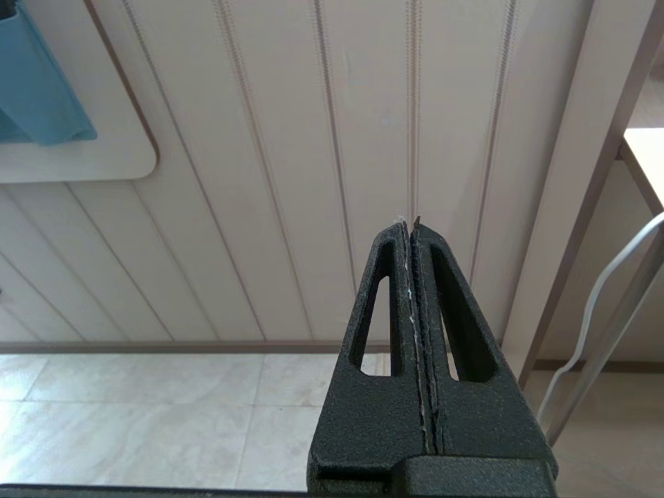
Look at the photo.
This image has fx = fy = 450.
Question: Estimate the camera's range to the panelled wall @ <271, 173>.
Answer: Approximately 695 millimetres.

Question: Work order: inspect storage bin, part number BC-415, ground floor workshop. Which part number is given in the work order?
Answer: Part number BC-415

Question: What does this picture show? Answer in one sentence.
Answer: A closed black gripper points towards a pale panelled surface above a light tiled floor, with a blue cloth on a pale surface at the top left and a white cable on the right.

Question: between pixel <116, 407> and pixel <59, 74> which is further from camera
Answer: Pixel <116, 407>.

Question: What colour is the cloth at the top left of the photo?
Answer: The cloth is blue.

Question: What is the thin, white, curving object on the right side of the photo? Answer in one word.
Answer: Cable

